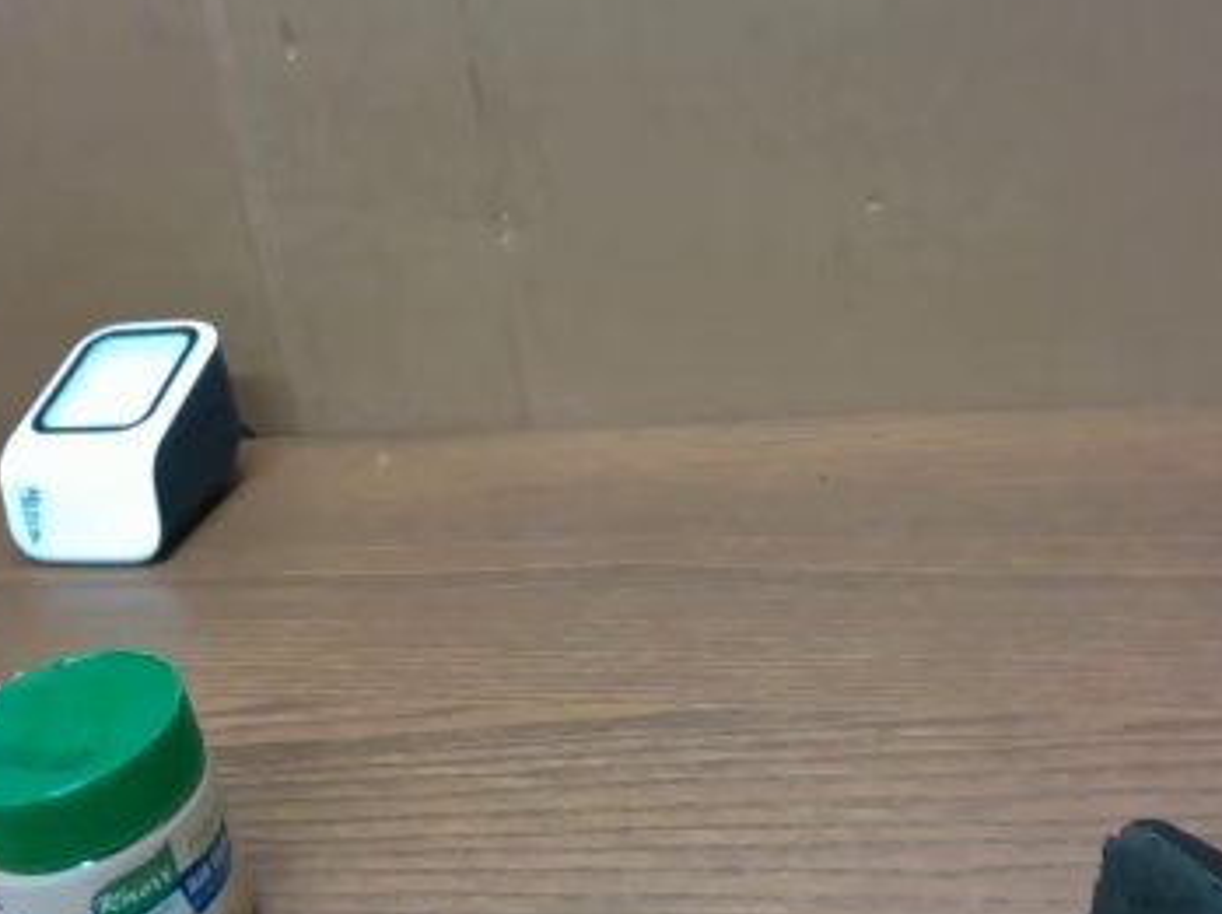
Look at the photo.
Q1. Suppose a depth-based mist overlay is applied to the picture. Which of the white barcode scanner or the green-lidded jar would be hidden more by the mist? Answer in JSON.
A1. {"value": "the white barcode scanner"}

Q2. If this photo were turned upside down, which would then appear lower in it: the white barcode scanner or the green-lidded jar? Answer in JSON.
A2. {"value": "the white barcode scanner"}

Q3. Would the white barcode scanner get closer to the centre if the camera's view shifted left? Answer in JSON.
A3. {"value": "yes"}

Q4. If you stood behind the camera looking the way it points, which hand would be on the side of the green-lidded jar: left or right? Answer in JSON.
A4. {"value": "left"}

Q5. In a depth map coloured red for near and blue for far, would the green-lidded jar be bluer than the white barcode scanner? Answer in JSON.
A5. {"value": "no"}

